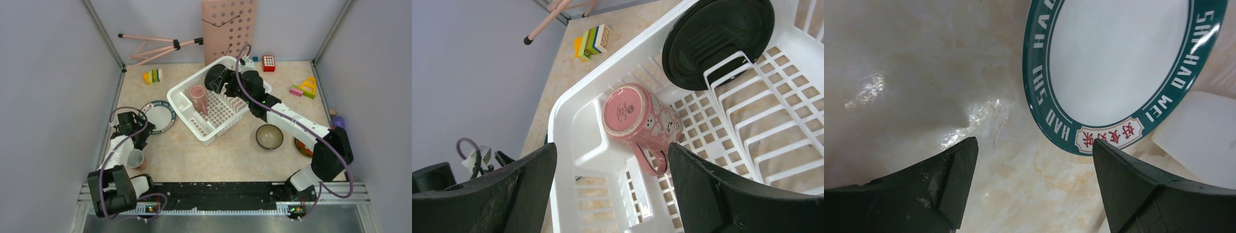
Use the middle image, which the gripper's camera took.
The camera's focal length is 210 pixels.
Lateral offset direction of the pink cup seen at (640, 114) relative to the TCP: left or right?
right
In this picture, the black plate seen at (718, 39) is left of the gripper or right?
right
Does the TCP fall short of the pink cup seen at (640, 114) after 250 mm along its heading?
no
